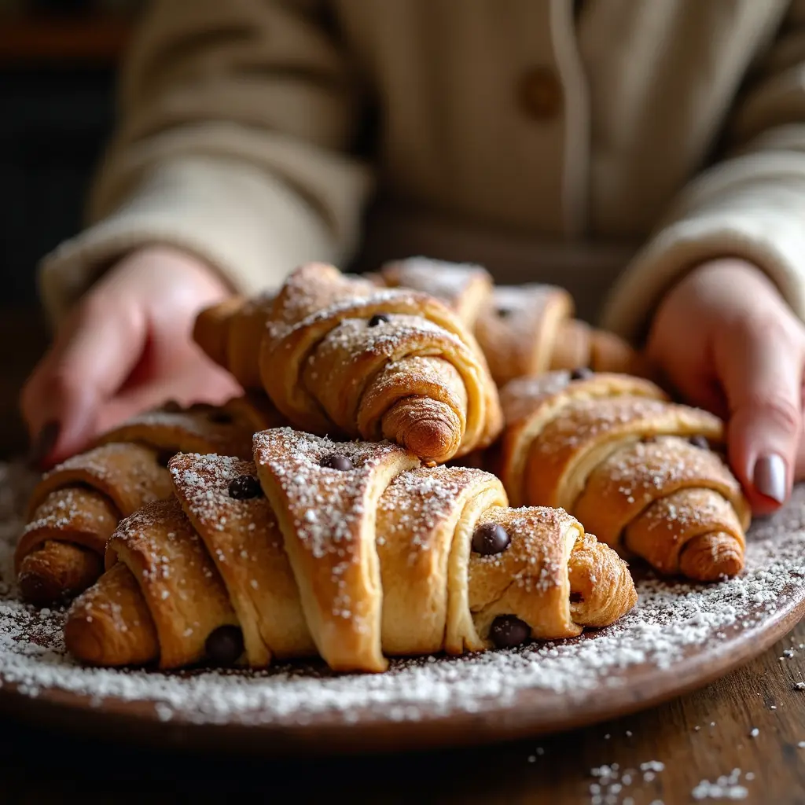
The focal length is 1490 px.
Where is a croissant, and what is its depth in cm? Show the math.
Location: (338, 565)
Endpoints: (72, 605), (615, 557)
Span in the image = √((615 - 72)² + (605 - 557)²) = 545 px
True span ≈ 13.7 cm
Depth = focal length · true span / span in the image = 1490 · 13.7 / 545 = 37.5 cm
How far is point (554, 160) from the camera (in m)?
0.605
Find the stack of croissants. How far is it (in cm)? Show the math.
Location: (381, 483)
Endpoints: (21, 539), (719, 432)
Span in the image = √((719 - 21)² + (539 - 432)²) = 706 px
True span ≈ 19.2 cm
Depth = focal length · true span / span in the image = 1490 · 19.2 / 706 = 40.5 cm
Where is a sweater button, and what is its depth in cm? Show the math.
Location: (539, 93)
Endpoints: (535, 67), (543, 119)
Span in the image = √((543 - 535)² + (119 - 67)²) = 53 px
True span ≈ 2.1 cm
Depth = focal length · true span / span in the image = 1490 · 2.1 / 53 = 59.0 cm
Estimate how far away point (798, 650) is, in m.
0.402
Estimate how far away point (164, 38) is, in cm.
66.7
